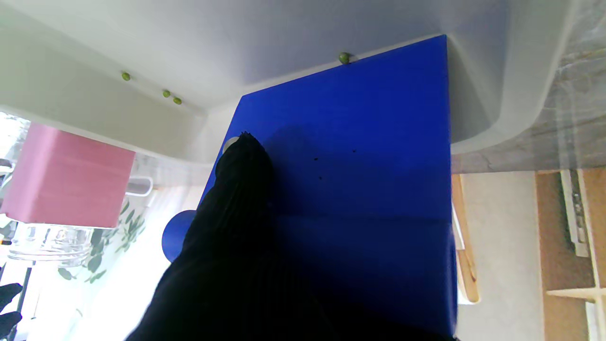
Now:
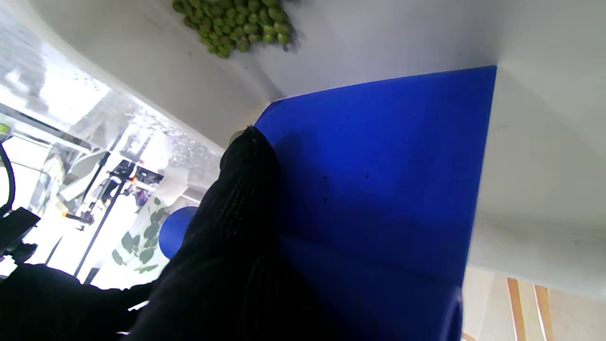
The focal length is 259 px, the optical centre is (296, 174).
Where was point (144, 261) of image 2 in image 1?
[93, 270]
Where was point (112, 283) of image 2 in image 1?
[64, 300]
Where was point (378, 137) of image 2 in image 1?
moved
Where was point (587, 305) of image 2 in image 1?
[502, 190]
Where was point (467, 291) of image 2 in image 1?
hidden
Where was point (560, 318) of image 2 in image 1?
[475, 212]
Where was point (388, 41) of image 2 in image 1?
out of view
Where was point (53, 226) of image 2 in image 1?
out of view
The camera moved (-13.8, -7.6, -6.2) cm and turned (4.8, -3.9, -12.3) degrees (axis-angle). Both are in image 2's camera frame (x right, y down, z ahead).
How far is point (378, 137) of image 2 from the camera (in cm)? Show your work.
Match in image 1: it moved, so can't triangulate
Depth ≈ 9.6 cm
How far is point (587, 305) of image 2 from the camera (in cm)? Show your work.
Match in image 1: (502, 190)
Lens distortion: too large to triangulate
Depth ≈ 30.9 cm
